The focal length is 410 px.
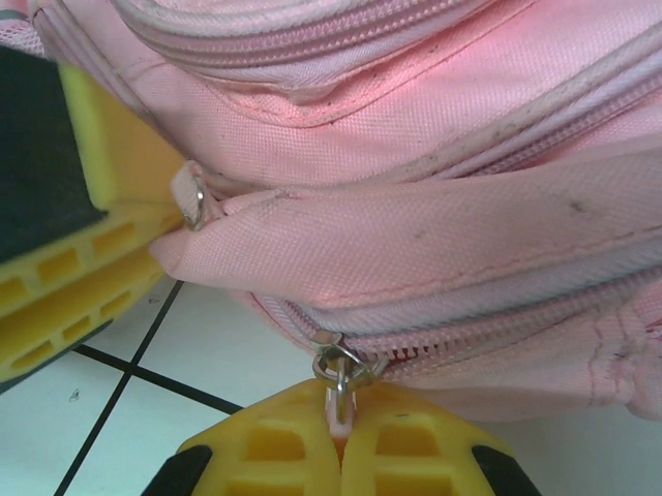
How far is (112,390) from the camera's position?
162mm

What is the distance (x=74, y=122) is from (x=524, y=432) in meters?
0.142

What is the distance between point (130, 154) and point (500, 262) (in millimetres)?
78

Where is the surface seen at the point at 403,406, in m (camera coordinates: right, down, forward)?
(0.014, 0.029, 0.076)

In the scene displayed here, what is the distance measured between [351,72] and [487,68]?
0.101 ft

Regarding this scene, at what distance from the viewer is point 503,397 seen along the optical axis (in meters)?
0.097

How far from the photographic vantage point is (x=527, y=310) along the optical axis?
0.264 ft

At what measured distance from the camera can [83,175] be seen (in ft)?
0.248

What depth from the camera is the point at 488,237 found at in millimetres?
76

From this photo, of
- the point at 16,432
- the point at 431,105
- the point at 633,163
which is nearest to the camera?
the point at 633,163

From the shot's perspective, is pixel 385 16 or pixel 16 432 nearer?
pixel 385 16

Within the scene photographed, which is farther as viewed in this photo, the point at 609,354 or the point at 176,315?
the point at 176,315

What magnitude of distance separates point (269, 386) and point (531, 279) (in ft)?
0.339

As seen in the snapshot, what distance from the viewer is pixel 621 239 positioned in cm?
7.1

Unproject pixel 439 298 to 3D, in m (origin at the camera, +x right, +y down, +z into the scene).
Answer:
(0.020, 0.009, 0.077)

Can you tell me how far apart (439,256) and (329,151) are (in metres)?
0.042

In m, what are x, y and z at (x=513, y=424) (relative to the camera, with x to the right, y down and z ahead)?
(0.056, 0.053, 0.124)

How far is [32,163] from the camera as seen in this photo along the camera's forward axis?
0.071 m

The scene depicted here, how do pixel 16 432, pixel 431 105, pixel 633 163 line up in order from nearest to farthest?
pixel 633 163 < pixel 431 105 < pixel 16 432

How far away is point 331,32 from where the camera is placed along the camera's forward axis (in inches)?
3.58

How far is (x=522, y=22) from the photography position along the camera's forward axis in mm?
89

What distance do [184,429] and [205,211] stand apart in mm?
95

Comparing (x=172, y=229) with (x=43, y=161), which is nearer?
(x=43, y=161)
